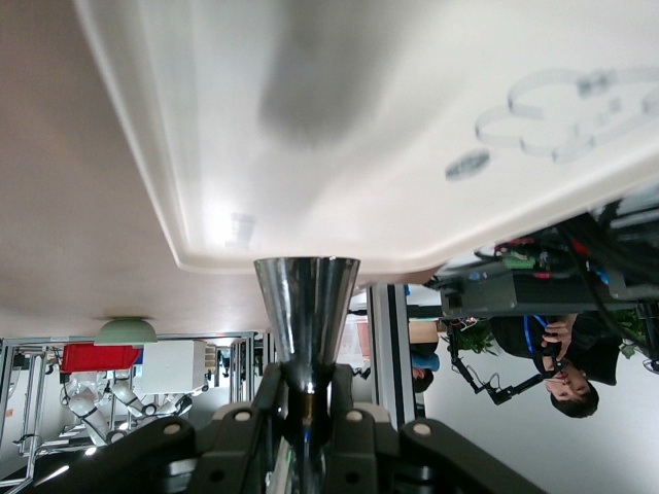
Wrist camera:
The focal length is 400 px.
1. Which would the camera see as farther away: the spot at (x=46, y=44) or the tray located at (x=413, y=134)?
The farther one is the tray located at (x=413, y=134).
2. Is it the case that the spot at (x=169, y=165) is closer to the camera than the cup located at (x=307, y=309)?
no
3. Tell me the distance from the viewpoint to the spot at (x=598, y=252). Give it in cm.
Looks like 26.7 centimetres.
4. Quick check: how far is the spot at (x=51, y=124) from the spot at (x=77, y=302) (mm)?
That's roughly 540 millimetres.
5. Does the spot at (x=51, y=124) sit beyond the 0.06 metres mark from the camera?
yes
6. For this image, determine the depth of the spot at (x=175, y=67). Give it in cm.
11.1 centimetres from the camera.
